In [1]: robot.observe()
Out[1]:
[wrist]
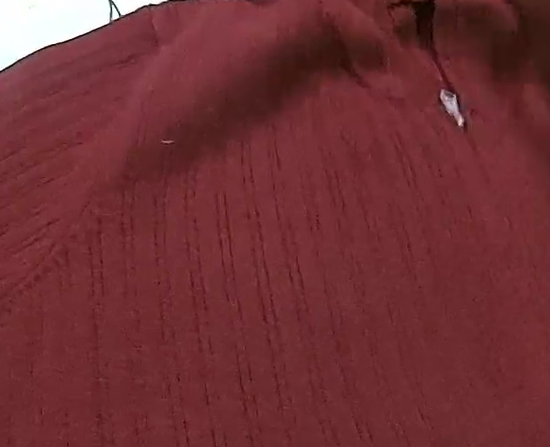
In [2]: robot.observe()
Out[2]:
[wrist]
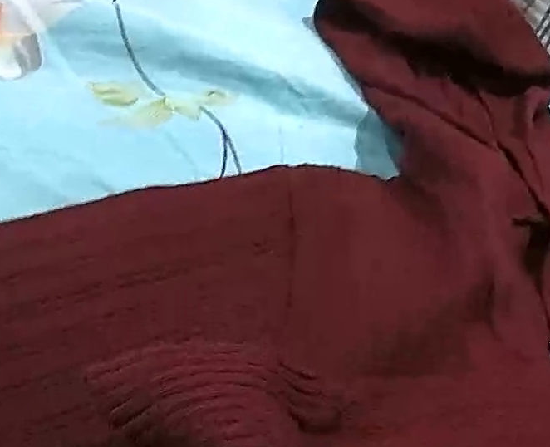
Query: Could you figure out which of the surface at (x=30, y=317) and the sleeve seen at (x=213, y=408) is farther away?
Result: the surface at (x=30, y=317)
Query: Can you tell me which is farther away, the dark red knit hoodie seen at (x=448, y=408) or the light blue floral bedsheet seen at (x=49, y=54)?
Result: the light blue floral bedsheet
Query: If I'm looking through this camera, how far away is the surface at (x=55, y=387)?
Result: 12.8 cm
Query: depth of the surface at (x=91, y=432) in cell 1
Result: 13.6 cm
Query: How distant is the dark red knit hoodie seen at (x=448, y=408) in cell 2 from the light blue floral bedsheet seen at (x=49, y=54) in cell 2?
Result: 24.4 cm
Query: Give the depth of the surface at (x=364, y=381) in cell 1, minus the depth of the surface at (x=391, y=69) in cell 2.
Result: -14.7 cm
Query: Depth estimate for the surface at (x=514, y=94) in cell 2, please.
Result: 34.5 cm
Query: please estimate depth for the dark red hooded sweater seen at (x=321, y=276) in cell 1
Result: 18.0 cm
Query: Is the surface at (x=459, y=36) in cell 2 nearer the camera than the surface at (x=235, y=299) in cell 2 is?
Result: no
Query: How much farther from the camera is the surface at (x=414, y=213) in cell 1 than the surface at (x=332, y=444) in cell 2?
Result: 5.3 cm
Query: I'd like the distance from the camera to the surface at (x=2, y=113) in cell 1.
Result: 20.9 cm
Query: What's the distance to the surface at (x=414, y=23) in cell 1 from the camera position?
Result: 29.0 cm
